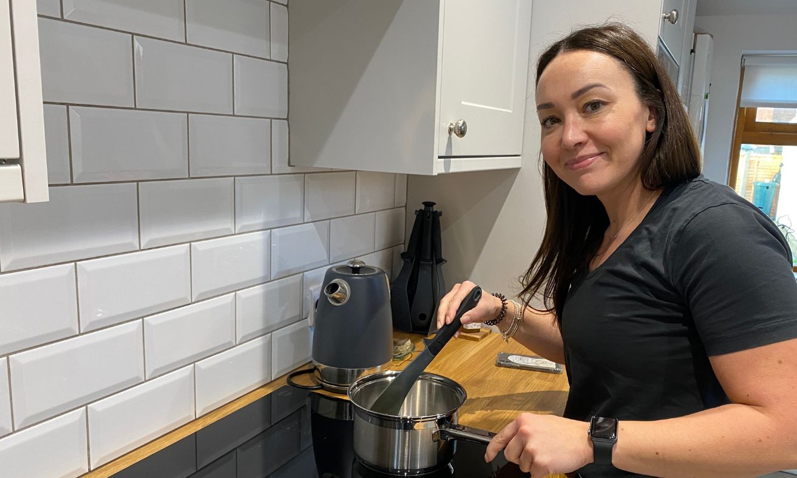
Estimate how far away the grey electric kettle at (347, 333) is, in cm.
126.3
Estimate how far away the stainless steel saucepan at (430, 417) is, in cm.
97.8
